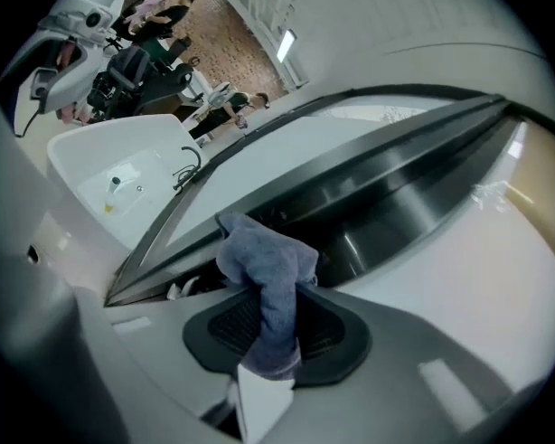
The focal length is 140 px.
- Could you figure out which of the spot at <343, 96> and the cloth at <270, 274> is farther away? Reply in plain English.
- Of the spot at <343, 96> and the cloth at <270, 274>, the more distant from the viewpoint is the spot at <343, 96>.
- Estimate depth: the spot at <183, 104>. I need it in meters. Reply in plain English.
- Seen from the camera, the spot at <183, 104> lies at a depth of 1.144 m.
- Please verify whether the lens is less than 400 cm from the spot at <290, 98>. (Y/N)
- Y
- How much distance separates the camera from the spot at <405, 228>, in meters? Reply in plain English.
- Measured from the camera, the spot at <405, 228> is 0.116 m away.
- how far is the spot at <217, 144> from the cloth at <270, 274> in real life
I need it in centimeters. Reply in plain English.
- The straight-line distance between the cloth at <270, 274> and the spot at <217, 144> is 303.0 cm.
